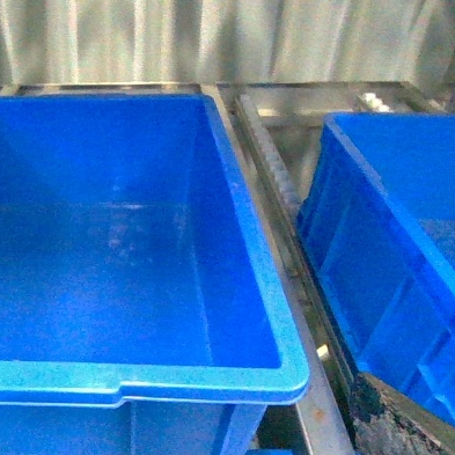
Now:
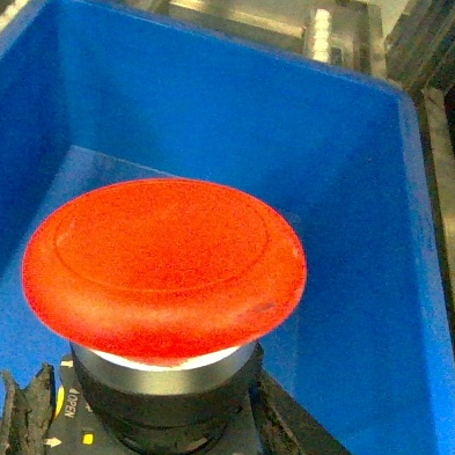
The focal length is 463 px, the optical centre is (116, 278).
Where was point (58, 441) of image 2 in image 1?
moved
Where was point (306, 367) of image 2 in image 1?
[210, 314]
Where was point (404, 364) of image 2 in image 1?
[239, 263]
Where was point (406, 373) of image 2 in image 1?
[240, 267]
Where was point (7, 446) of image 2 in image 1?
on the gripper
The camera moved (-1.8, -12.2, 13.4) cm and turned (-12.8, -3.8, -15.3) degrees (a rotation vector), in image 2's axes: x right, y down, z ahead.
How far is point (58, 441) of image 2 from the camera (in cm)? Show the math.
Same point in image 1: it moved, so can't triangulate
Depth ≈ 7.7 cm
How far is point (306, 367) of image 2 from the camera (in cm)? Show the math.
Same point in image 1: (210, 314)
Lens distortion: small
Corrected for the turn = (210, 314) rotated by (12.8, 3.8, 15.3) degrees = (243, 239)
Parallax in y = 239 - 367 = -128 px
Pixels from centre = 239 - 278 = -39 px
Depth = (focal length * move down - pixels from centre * move ahead) / parallax = (463 * (-12.2) - (-39) * 13.4) / (-128) = (-5648.6 - (-522.6)) / (-128) = -5126 / (-128) = 40.0 cm
